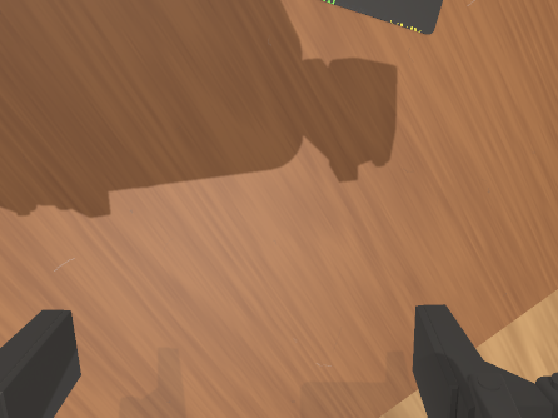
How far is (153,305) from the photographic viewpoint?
228 millimetres

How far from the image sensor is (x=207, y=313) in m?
0.234

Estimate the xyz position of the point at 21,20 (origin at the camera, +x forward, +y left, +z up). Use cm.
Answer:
(18.4, 10.0, 7.3)

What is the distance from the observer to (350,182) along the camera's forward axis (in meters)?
0.228

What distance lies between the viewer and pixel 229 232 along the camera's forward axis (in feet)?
0.736

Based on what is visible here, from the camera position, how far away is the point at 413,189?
0.235m

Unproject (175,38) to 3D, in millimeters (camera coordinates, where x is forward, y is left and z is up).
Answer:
(195, 43, 71)

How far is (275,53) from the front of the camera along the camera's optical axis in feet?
0.670

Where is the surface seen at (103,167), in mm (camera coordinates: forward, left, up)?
(206, 74, 18)

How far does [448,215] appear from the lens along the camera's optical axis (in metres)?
0.243

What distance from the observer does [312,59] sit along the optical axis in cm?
20.8

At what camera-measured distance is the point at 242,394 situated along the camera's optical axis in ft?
0.822
